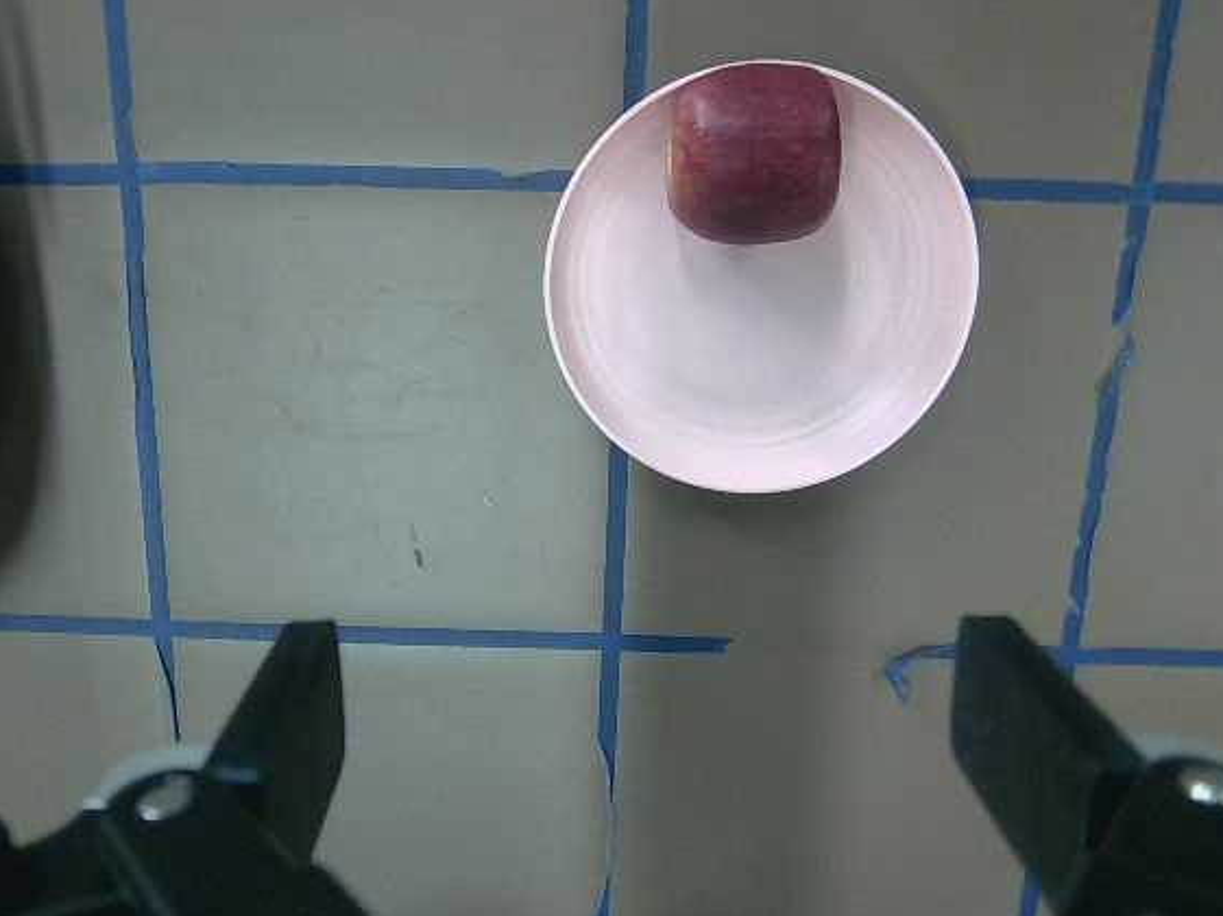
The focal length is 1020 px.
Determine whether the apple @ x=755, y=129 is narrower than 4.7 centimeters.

No.

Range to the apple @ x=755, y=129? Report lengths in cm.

39.7 centimeters.

